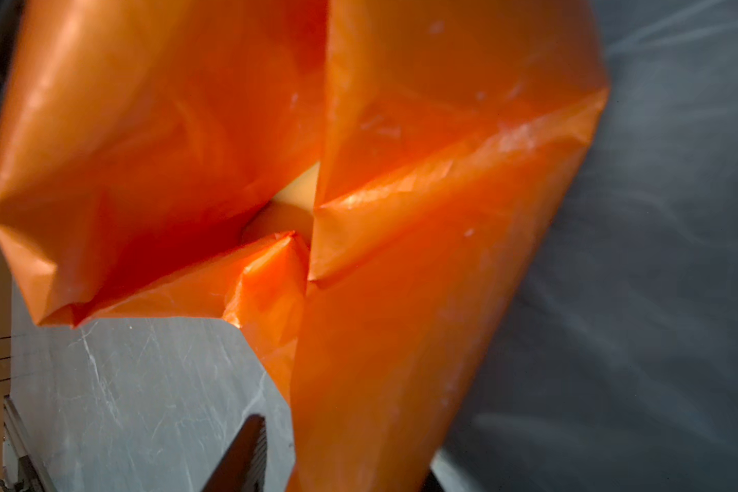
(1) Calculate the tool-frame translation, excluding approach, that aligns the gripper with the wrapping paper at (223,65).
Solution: Left 1.9 centimeters; up 8.6 centimeters.
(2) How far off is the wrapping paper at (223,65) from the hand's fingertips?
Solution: 8.8 centimeters.
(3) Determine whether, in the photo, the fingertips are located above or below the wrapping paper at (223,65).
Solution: Below.
